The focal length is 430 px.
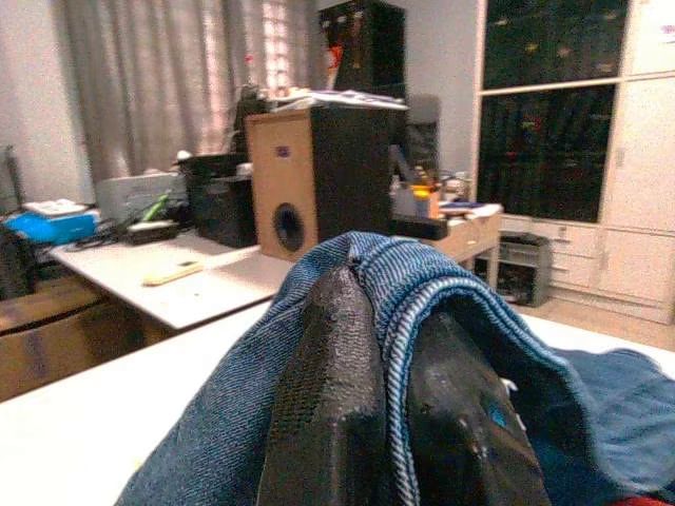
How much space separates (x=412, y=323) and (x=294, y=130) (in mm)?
884

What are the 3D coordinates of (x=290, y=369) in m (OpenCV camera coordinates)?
(-0.008, 0.017, 0.066)

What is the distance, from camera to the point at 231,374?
10.5cm

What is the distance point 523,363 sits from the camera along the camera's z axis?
0.264 ft

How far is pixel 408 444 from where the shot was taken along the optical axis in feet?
0.198

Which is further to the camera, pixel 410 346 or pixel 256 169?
pixel 256 169

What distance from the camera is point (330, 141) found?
0.895 meters

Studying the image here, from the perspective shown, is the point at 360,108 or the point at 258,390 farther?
the point at 360,108

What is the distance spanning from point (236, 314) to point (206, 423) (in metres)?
0.684

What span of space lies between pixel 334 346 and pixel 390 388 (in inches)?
0.40

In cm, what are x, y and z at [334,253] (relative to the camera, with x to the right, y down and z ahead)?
(-0.1, -0.1, 10.8)

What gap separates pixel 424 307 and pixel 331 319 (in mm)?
15

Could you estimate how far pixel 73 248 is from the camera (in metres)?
1.257

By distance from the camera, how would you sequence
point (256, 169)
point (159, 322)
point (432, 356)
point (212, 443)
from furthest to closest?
point (256, 169) > point (159, 322) > point (212, 443) > point (432, 356)

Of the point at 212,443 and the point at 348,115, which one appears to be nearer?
the point at 212,443

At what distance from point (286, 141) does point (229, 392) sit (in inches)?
34.49

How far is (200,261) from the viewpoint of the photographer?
1.068 metres

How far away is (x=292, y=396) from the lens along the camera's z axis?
0.202 ft

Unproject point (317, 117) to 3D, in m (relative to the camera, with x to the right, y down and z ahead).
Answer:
(-0.045, -0.279, 0.864)

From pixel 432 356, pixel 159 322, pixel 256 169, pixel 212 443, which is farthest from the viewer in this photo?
pixel 256 169

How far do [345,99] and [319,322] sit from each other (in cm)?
98.1

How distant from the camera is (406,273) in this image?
7.8 cm

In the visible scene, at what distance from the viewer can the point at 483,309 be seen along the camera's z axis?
75mm
